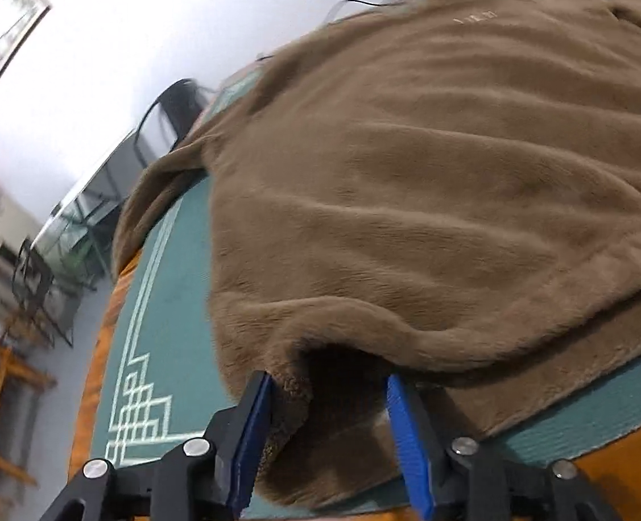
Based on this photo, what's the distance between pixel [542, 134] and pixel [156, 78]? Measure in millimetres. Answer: About 2395 millimetres
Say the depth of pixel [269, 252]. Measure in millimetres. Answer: About 198 millimetres
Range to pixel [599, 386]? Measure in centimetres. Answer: About 9.0 centimetres
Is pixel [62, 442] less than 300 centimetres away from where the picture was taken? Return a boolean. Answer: True
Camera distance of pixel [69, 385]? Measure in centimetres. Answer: About 177.7 centimetres
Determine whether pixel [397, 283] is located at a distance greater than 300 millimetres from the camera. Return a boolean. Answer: False
